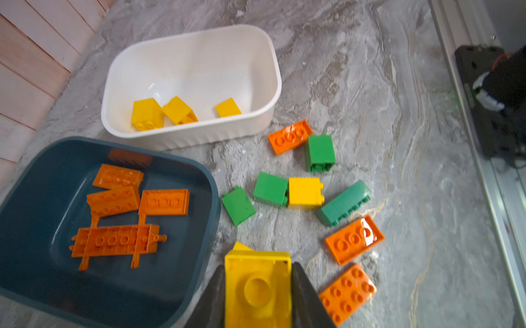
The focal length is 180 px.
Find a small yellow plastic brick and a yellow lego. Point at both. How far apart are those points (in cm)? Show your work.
Small yellow plastic brick: pixel (227, 108), depth ≈ 29.3 cm
Yellow lego: pixel (305, 197), depth ≈ 22.7 cm
Difference across the image ≈ 16.3 cm
Depth difference = 29.3 − 22.7 = 6.6 cm
Total distance = √(difference across the image² + depth difference²) = √(16.3² + 6.6²) = 17.6 cm
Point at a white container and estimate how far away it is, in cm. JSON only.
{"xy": [214, 65], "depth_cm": 33.1}
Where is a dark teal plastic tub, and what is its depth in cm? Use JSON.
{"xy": [112, 295], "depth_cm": 21.3}
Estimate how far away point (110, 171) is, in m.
0.27
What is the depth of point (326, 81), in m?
0.32
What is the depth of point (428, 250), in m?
0.23
